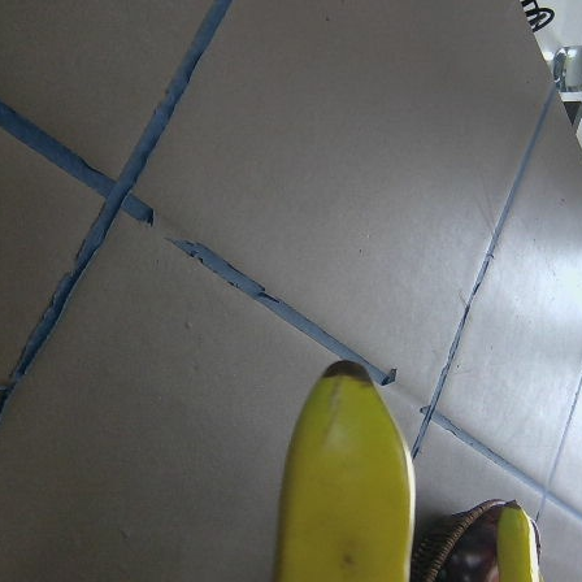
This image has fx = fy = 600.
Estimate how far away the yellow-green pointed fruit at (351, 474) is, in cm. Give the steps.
True size ≈ 2.8 cm
Edges: (286, 469), (412, 479)
Size in pixels = √((412 - 286)² + (479 - 469)²) = 126 px
Distance from the camera = focal length · true size / size in pixels = 600 · 2.8 / 126 = 13.3 cm
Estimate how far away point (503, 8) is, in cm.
57.4
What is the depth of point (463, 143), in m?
0.56
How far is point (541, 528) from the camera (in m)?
0.86
